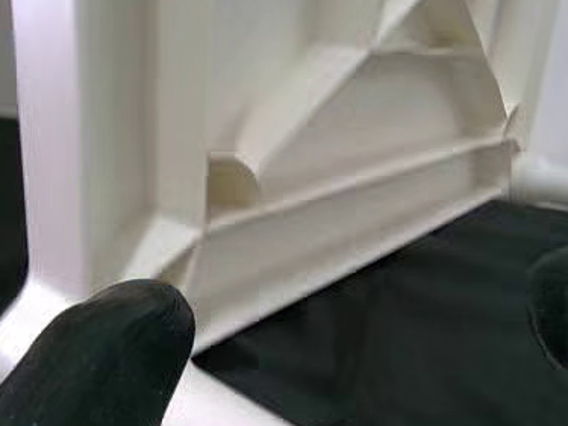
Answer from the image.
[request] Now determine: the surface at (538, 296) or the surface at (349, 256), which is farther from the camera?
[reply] surface at (349, 256)
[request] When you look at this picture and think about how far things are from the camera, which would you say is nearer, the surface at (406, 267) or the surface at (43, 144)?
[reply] surface at (43, 144)
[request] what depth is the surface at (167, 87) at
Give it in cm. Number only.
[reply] 21.9
